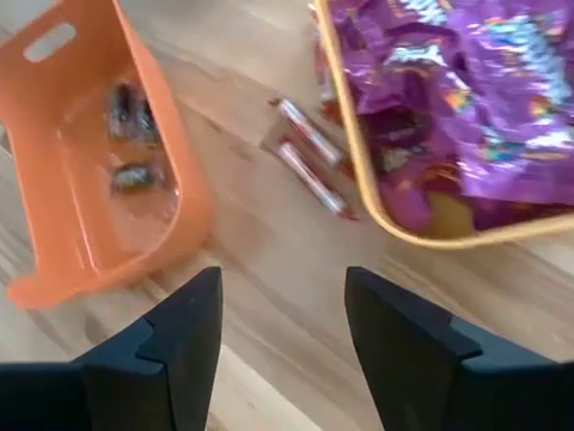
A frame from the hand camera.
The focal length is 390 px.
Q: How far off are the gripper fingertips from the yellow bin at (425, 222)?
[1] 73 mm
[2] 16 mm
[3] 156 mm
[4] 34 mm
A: [3]
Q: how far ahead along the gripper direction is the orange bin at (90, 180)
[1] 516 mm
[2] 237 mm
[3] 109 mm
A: [2]
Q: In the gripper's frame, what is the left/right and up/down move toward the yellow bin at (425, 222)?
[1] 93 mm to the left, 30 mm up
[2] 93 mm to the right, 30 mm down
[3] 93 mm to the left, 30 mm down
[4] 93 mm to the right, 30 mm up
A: [2]
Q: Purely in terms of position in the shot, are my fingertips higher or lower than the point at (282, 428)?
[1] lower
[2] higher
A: [2]
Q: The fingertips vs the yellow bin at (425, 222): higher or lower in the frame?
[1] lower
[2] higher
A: [1]
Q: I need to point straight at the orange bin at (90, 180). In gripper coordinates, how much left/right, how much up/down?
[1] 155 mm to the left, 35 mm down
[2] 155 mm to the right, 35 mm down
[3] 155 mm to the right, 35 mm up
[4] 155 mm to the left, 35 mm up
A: [1]
